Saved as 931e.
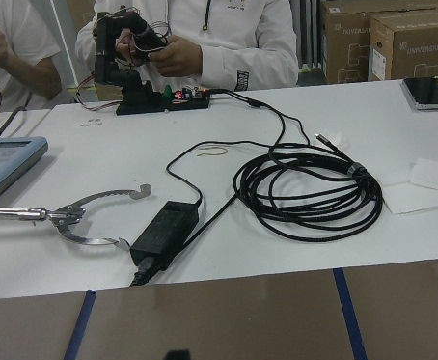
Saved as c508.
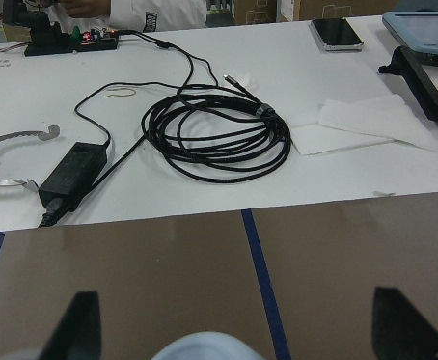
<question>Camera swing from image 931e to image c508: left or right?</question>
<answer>right</answer>
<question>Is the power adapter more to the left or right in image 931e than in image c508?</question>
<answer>right</answer>
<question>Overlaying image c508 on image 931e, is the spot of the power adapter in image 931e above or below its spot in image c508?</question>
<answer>below</answer>
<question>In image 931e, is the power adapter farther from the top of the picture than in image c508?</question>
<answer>yes</answer>
